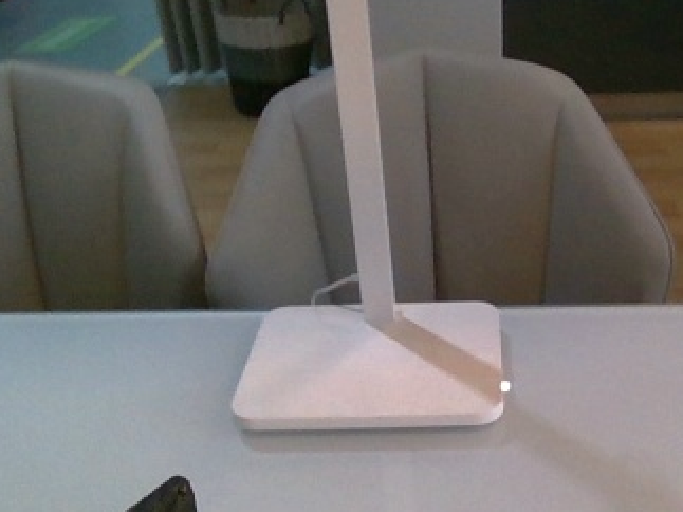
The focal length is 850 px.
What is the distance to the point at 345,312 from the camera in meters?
0.827

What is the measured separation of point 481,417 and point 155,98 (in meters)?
0.589

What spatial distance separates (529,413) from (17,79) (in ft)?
2.402

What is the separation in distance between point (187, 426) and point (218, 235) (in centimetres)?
29.3

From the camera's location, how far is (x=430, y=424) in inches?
26.81

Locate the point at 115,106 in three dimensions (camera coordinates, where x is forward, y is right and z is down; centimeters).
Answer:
(102.8, -25.3, -16.8)

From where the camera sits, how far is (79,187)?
1.051 meters

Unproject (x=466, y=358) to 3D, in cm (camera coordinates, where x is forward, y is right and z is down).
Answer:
(73.7, 11.1, 9.1)

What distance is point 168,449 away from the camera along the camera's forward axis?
0.710 m

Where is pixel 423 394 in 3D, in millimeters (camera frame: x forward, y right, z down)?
(697, 69, 116)

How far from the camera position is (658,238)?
35.41 inches

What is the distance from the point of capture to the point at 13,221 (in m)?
1.087

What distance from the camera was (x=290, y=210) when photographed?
97.4 centimetres

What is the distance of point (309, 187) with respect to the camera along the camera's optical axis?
98.9 cm

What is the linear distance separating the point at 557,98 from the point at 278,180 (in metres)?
0.328

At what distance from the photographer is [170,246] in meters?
0.994

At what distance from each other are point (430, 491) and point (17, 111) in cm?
71.4
